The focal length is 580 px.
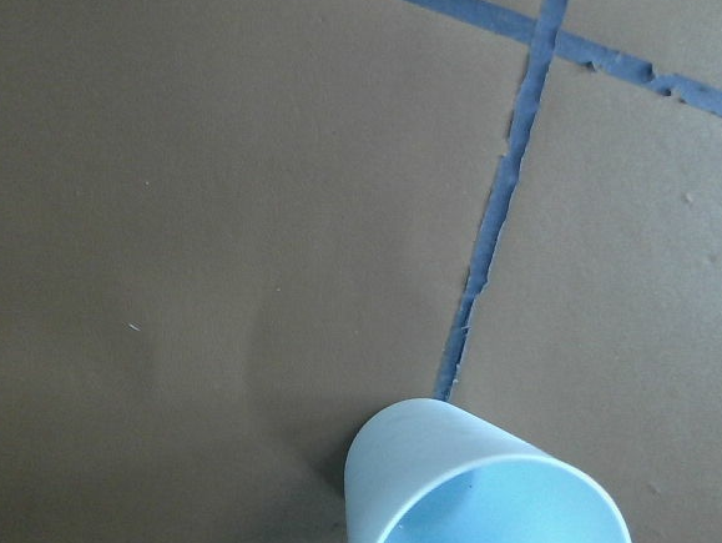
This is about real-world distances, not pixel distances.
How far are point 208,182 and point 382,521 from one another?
127 mm

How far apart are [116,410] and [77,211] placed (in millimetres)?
71

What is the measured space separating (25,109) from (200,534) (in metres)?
0.163

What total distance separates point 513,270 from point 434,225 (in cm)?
3.7

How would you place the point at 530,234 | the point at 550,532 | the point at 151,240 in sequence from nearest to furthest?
the point at 550,532
the point at 151,240
the point at 530,234

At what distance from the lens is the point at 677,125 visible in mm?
237

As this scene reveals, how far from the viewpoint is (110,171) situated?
20.0cm

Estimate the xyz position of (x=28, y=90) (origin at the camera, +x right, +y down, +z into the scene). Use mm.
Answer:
(-111, -60, 193)

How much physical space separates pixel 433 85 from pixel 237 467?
0.161 meters

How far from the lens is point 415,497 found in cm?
14.3

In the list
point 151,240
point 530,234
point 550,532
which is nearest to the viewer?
point 550,532

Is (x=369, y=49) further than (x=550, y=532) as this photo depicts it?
Yes

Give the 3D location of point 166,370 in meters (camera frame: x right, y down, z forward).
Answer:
(-0.070, 0.036, 0.210)

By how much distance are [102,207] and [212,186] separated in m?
0.038

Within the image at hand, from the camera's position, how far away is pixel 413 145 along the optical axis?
21.8 cm

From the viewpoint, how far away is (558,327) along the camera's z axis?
237 millimetres

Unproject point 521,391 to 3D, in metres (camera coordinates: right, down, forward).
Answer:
(0.066, 0.049, 0.236)

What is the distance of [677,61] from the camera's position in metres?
0.234

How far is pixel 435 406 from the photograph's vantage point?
21.4 centimetres

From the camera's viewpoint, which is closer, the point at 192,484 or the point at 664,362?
the point at 192,484

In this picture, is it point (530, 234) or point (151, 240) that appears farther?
point (530, 234)

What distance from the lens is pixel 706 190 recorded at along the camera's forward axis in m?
0.243

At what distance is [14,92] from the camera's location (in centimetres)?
19.3
